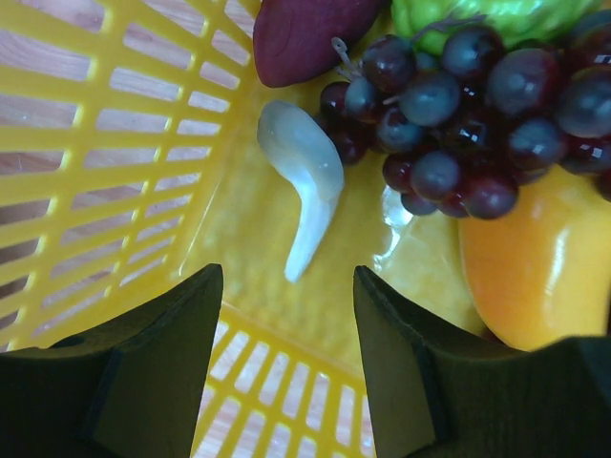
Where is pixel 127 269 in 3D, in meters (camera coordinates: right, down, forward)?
(-0.089, 0.022, 0.187)

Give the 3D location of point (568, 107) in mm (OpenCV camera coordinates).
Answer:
(79, -36, 110)

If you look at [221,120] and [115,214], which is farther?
[221,120]

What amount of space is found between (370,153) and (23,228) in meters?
0.16

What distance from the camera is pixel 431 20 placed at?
0.14m

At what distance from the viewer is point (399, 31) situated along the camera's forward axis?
148 millimetres

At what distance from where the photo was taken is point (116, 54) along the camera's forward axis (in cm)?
11.1

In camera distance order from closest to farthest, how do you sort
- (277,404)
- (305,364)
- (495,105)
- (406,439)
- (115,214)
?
(406,439) → (495,105) → (115,214) → (277,404) → (305,364)

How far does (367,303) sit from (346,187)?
0.11m

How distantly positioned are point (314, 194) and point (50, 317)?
0.13 metres

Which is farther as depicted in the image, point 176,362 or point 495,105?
point 495,105

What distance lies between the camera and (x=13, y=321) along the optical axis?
13.2 cm

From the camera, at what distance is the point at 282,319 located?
252mm

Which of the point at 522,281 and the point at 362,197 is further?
the point at 362,197

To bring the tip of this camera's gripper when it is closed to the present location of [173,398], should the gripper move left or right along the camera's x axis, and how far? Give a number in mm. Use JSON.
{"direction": "left", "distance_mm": 27}

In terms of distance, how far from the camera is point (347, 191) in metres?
0.22

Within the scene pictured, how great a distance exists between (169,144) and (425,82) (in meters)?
0.11

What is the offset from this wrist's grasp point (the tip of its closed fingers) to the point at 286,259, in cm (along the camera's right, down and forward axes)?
(-0.4, 0.2, 9.1)

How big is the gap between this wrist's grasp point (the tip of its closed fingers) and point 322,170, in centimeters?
5.1

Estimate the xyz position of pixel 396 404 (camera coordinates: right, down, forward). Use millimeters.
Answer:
(21, 40, 84)

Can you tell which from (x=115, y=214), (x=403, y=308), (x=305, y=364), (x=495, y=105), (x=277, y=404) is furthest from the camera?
(x=305, y=364)

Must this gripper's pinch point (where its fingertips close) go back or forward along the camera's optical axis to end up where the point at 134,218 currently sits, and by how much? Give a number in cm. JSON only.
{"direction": "forward", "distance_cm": 2.4}

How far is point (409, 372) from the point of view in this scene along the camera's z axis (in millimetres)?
74

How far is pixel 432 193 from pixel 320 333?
0.461 feet

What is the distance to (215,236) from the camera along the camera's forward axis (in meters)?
0.24

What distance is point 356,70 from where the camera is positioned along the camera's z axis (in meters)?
0.17
